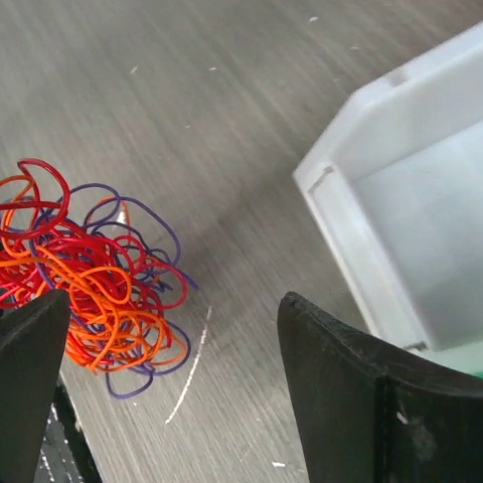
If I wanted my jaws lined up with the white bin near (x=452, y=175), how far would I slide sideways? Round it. 15 cm to the right
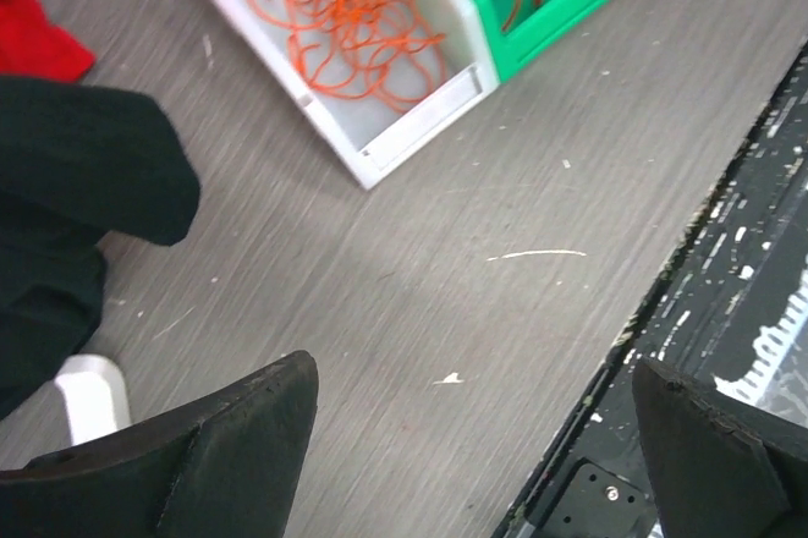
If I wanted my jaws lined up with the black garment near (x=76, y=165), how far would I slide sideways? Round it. 16 cm to the left
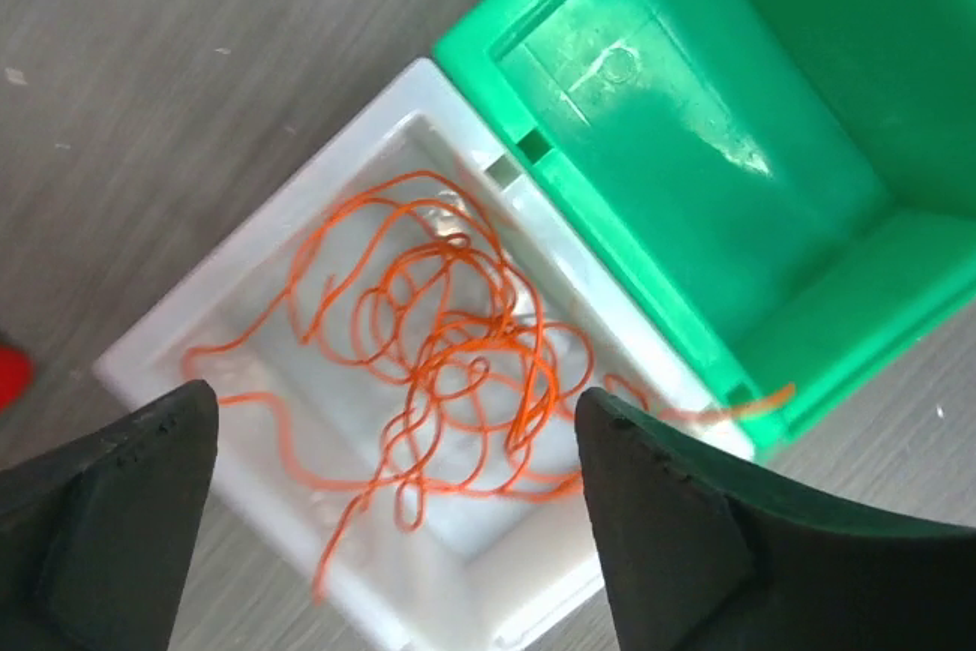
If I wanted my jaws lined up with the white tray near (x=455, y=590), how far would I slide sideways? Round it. 2 cm to the right
